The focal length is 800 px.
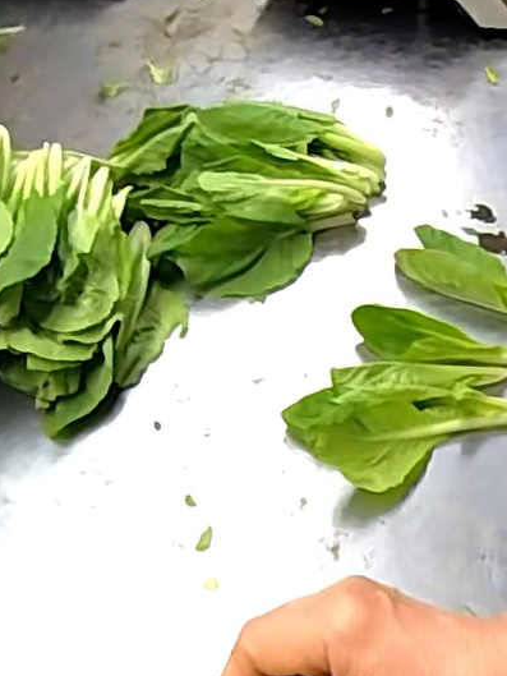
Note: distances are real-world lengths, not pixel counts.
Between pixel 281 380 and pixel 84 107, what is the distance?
18.37 inches

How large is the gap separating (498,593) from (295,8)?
0.755 m

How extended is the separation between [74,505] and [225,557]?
0.365 feet

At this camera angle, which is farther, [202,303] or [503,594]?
[202,303]

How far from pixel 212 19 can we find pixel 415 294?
530mm

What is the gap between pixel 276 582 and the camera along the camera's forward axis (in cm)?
51.2

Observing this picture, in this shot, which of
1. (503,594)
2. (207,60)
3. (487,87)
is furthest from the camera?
(207,60)

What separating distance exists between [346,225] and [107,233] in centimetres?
21.6

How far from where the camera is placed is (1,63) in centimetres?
96.2

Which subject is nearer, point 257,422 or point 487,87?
point 257,422

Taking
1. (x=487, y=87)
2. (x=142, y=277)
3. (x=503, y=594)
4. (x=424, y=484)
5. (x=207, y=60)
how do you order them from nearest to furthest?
(x=503, y=594), (x=424, y=484), (x=142, y=277), (x=487, y=87), (x=207, y=60)

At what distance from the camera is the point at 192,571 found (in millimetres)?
518

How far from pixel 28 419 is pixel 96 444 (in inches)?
2.28

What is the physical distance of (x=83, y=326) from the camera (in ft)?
1.923

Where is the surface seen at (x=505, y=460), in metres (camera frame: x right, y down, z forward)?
(0.173, 0.084, 0.546)

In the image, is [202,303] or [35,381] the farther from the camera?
[202,303]

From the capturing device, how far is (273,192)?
0.673m

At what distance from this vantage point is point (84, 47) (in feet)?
3.229

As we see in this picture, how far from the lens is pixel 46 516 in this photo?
555 millimetres

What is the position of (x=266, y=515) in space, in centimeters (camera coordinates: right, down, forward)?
(0.9, 11.6, 53.8)

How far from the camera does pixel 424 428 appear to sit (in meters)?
0.555

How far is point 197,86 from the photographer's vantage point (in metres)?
0.885

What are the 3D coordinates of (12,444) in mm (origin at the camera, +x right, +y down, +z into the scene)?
(-173, 75, 599)
